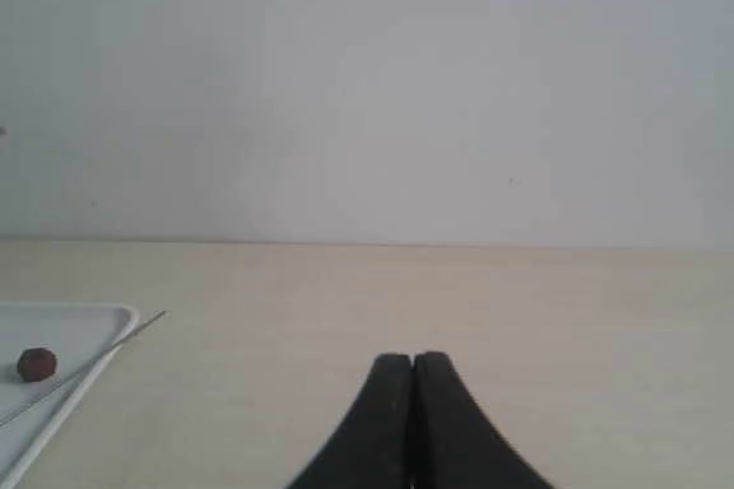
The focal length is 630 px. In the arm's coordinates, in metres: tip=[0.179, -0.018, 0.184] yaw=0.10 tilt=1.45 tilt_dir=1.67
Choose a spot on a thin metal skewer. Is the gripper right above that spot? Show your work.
Thin metal skewer: at (35, 399)
Spot straight below the gripper: below the image
Gap right in the image ≈ -0.251 m
Gap up in the image ≈ 0.245 m
Image right, in the arm's axes = (cos(yaw), sin(yaw)) = (cos(0.10), sin(0.10)) = (0.995, 0.100)
Image up, in the arm's axes = (-sin(yaw), cos(yaw)) = (-0.100, 0.995)
Move = gap right · image right + gap up · image up = -0.251 · (0.995, 0.100) + 0.245 · (-0.100, 0.995) = (-0.274, 0.219) m
Target = tip + move = (0.179, -0.018) + (-0.274, 0.219) = (-0.095, 0.201) m
Distance to move = √((-0.274)² + 0.219²) = 0.351 m
Lined up (within 0.02 m)? 0.351 ≥ 0.02, so no
